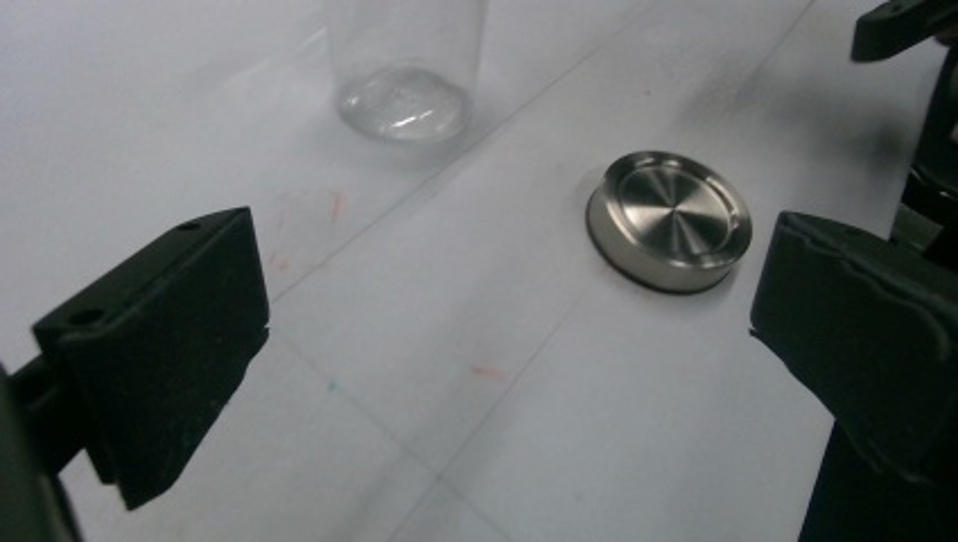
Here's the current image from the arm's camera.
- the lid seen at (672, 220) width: 6.7 centimetres
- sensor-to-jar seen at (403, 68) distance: 25.3 centimetres
